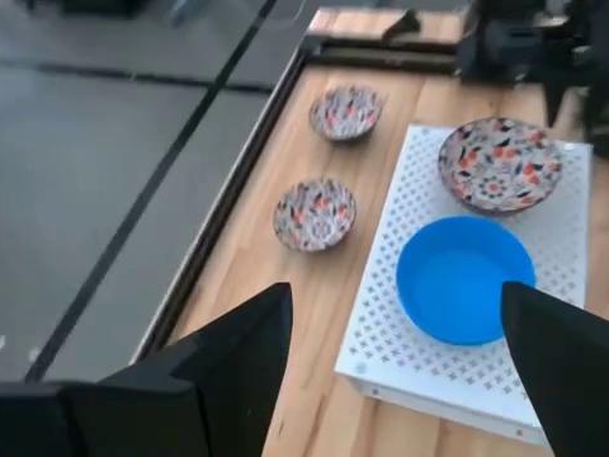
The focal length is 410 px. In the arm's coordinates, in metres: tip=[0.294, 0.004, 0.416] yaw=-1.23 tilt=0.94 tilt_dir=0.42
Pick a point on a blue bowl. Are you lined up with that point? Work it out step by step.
Blue bowl: pixel (463, 255)
Going straight down, the gripper lands at: (416, 455)
Offset right in the image: about 0.060 m
Offset up in the image: about 0.161 m
Image right, in the arm's axes = (cos(yaw), sin(yaw)) = (cos(-1.23), sin(-1.23)) = (0.334, -0.942)
Image up, in the arm's axes = (-sin(yaw), cos(yaw)) = (0.942, 0.334)
Move = offset right * image right + offset up * image up = 0.060 * (0.334, -0.942) + 0.161 * (0.942, 0.334) = (0.172, -0.003) m
Target = tip + move = (0.294, 0.004) + (0.172, -0.003) = (0.466, 0.001) m
Distance to move = sqrt(0.172^2 + (-0.003)^2) = 0.172 m
Lined up (within 0.02 m)? 0.172 >= 0.02, so no
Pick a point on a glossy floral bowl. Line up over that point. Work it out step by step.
Glossy floral bowl: pixel (500, 154)
Going straight down, the gripper lands at: (416, 455)
Offset right in the image: about 0.118 m
Offset up in the image: about 0.288 m
Image right, in the arm's axes = (cos(yaw), sin(yaw)) = (cos(-1.23), sin(-1.23)) = (0.334, -0.942)
Image up, in the arm's axes = (-sin(yaw), cos(yaw)) = (0.942, 0.334)
Move = offset right * image right + offset up * image up = 0.118 * (0.334, -0.942) + 0.288 * (0.942, 0.334) = (0.311, -0.015) m
Target = tip + move = (0.294, 0.004) + (0.311, -0.015) = (0.605, -0.011) m
Distance to move = sqrt(0.311^2 + (-0.015)^2) = 0.311 m
Already lined up (within 0.02 m)? 0.311 >= 0.02, so no
